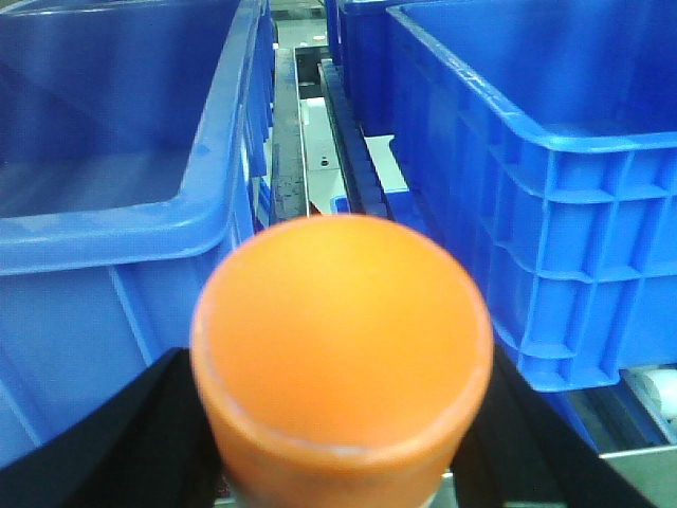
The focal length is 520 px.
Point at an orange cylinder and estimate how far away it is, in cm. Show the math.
Location: (341, 319)
Opposite edges: (191, 361), (492, 361)
Size in the image = 492 - 191 = 301 px
True size ≈ 4.5 cm
Distance = focal length · true size / size in the image = 520 · 4.5 / 301 = 7.8 cm
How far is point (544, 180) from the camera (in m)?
0.253
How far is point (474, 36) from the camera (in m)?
0.580
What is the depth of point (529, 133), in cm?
25.3
